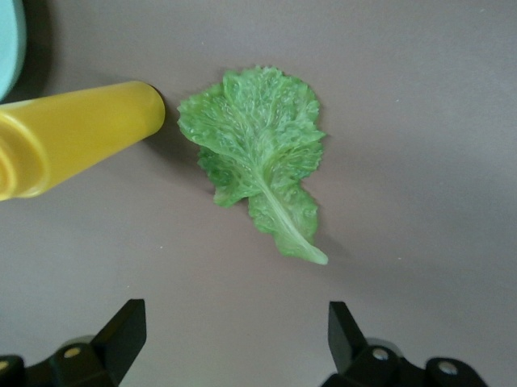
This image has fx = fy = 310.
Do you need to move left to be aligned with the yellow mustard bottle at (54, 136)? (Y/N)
Y
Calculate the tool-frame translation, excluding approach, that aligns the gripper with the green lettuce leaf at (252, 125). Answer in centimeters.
Right by 0.5 cm; up by 10.4 cm
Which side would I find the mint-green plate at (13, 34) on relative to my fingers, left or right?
Left
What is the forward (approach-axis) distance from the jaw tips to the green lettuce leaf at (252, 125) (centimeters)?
9.6 cm
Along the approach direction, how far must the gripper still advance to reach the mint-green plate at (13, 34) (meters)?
0.097 m
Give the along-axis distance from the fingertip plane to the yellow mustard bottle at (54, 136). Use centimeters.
0.7 cm
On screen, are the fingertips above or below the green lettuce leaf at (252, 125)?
Below
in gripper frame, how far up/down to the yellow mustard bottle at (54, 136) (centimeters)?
Up by 9.0 cm
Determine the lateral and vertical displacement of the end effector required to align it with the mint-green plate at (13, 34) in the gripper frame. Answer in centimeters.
Left by 17.8 cm; up by 17.3 cm
